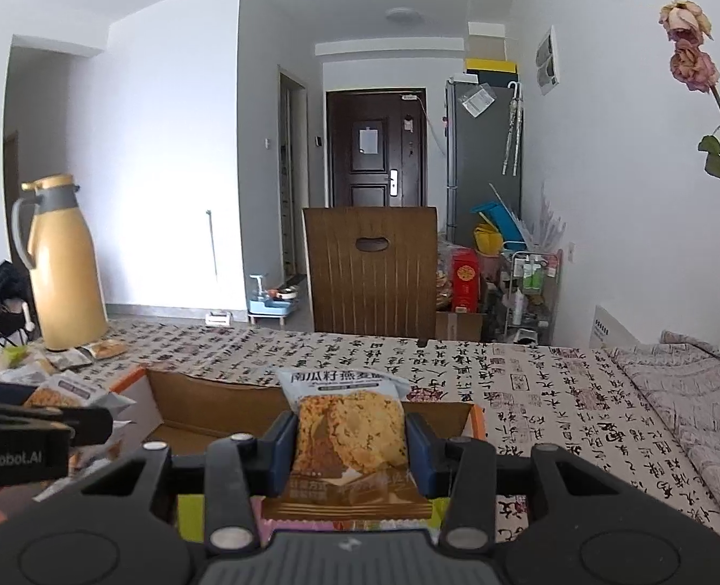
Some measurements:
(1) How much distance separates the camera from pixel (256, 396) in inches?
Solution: 13.3 inches
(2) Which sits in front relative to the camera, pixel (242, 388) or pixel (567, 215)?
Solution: Pixel (242, 388)
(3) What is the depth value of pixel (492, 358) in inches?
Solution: 21.2 inches
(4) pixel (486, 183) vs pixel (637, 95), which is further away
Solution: Pixel (486, 183)
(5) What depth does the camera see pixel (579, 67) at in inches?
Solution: 52.6 inches
